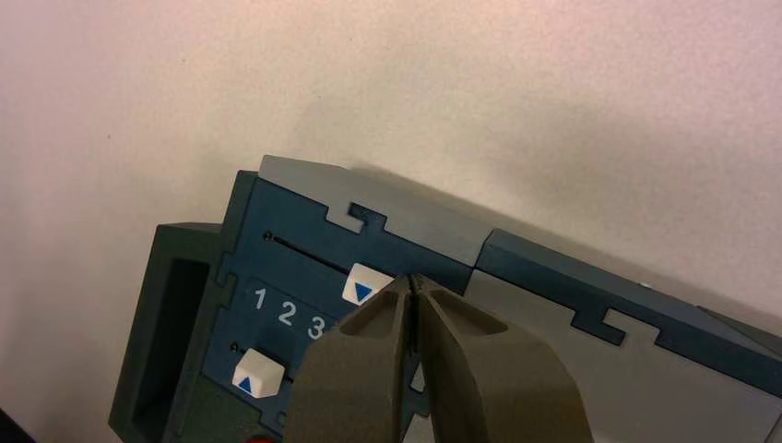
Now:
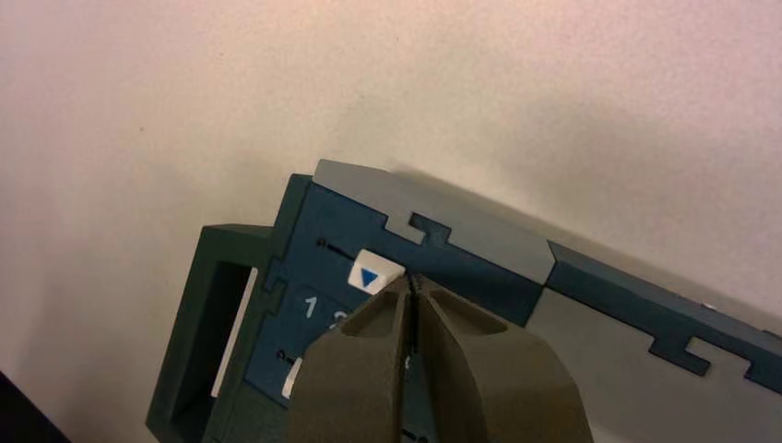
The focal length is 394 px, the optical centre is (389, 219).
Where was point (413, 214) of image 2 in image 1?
[352, 204]
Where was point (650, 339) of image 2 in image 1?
[571, 313]
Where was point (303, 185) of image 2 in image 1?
[250, 180]
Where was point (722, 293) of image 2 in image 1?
[661, 273]
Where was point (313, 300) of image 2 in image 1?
[262, 291]
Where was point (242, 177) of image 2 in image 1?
[207, 179]
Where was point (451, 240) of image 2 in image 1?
[387, 228]
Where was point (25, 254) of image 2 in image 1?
out of view
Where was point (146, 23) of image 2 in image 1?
[109, 31]
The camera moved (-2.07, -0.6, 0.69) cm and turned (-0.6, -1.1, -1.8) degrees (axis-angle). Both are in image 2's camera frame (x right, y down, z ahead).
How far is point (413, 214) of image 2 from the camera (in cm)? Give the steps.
In image 1: (352, 204)
Lens distortion: small
With the camera's turn undone = (352, 204) rotated by (0.6, 1.1, 1.8) degrees = (360, 199)
Parallax in x = 360 - 413 = -53 px
Pixels from centre = 360 - 389 = -29 px
Depth = (focal length · move right - pixels from centre · move ahead) / parallax = (394 · (-2.07) - (-29) · 0.69) / (-53) = (-815.58 - (-20.01)) / (-53) = -795.57 / (-53) = 15.0 cm
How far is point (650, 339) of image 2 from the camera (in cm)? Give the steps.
In image 1: (571, 313)
Lens distortion: small
With the camera's turn undone = (571, 313) rotated by (0.6, 1.1, 1.8) degrees = (577, 315)
Parallax in x = 577 - 650 = -73 px
Pixels from centre = 577 - 389 = 188 px
Depth = (focal length · move right - pixels from centre · move ahead) / parallax = (394 · (-2.07) - 188 · 0.69) / (-73) = (-815.58 - 129.72) / (-73) = -945.3 / (-73) = 12.9 cm
